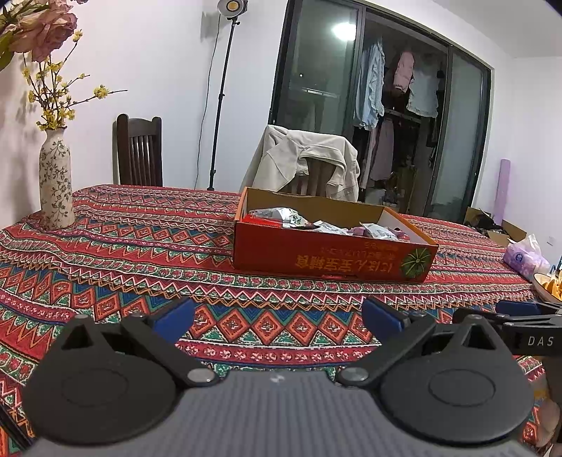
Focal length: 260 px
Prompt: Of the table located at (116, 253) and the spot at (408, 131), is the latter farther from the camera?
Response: yes

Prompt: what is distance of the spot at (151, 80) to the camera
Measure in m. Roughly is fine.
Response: 0.91 m

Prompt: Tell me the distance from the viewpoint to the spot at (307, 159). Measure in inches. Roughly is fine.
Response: 51 in

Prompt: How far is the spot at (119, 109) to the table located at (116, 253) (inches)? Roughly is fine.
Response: 27 in

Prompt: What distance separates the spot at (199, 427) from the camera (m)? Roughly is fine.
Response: 0.04 m

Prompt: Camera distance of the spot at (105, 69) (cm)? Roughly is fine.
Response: 56 cm

